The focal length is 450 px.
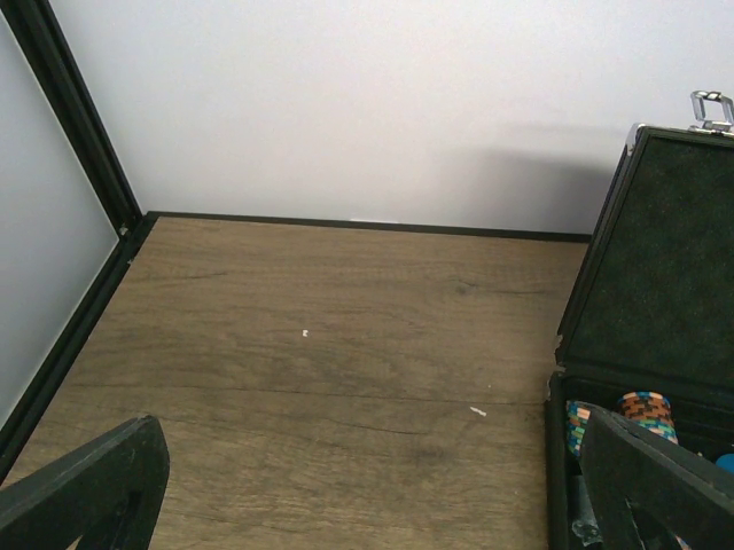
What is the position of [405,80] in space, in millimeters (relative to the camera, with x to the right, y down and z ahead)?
(35, -205, 462)

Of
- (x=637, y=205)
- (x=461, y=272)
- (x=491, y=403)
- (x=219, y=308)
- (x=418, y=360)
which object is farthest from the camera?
(x=461, y=272)

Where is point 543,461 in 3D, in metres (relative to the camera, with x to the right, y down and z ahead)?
(0.144, 0.153, 0.374)

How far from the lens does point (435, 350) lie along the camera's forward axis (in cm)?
44.6

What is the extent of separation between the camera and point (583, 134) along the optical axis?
19.42 inches

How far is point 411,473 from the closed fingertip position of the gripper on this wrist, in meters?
0.298

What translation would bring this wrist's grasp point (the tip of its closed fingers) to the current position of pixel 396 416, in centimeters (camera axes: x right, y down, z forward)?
(2.1, 8.7, 30.2)

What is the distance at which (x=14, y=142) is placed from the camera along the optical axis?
16.73 inches

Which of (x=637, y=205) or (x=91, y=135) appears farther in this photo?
(x=91, y=135)

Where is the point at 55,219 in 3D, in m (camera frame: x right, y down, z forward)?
(-0.345, -0.065, 0.484)

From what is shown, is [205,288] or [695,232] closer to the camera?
[695,232]

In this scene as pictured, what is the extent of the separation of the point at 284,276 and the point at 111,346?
0.185 metres

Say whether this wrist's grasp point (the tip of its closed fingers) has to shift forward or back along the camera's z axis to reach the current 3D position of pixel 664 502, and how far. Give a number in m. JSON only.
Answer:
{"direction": "back", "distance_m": 0.026}

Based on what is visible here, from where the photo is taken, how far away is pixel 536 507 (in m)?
0.349

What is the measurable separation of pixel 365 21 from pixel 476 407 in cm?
37.5

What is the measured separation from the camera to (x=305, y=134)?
1.684 feet

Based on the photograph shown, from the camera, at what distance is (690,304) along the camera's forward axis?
0.354 m

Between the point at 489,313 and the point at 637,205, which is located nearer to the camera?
the point at 637,205

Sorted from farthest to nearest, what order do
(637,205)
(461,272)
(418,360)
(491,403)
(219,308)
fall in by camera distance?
(461,272) > (219,308) > (418,360) > (491,403) > (637,205)

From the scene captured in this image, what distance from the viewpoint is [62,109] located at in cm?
47.4

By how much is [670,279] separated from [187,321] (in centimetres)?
44.1

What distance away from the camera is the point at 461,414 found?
15.74 inches

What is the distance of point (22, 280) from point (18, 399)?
12.0cm

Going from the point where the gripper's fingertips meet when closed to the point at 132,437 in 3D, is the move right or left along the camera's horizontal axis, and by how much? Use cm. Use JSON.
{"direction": "left", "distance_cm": 4.5}

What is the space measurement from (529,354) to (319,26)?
379mm

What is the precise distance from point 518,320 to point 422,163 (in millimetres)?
212

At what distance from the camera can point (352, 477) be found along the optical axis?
36.1 cm
